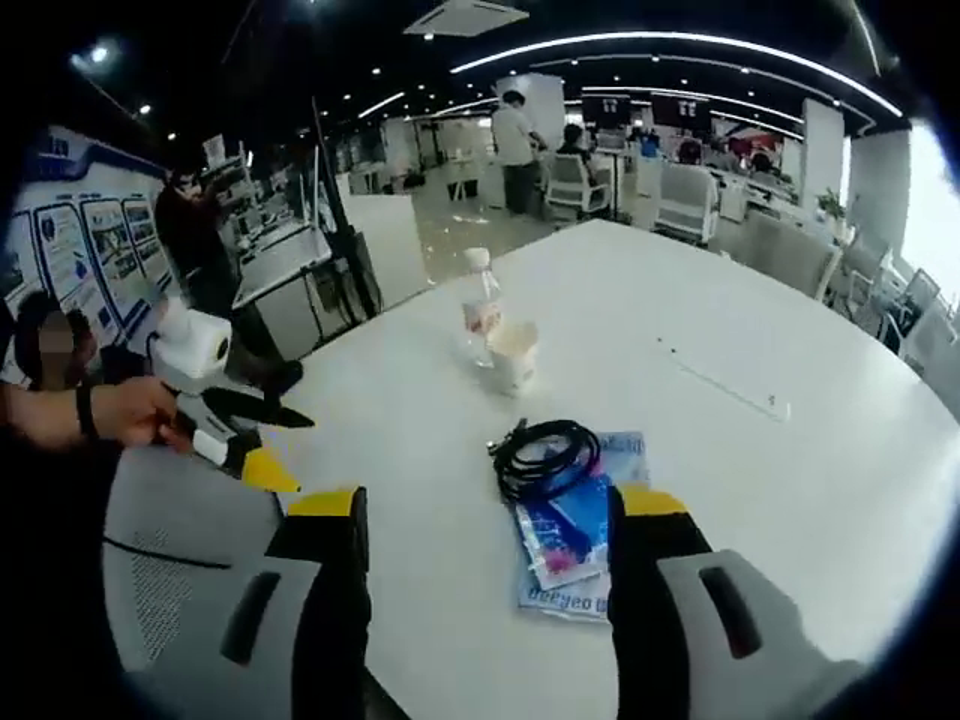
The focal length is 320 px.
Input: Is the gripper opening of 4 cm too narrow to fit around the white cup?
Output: yes
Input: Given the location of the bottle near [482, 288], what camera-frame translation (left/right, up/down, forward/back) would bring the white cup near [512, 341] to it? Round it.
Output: left by 4 cm, up by 7 cm, forward by 1 cm
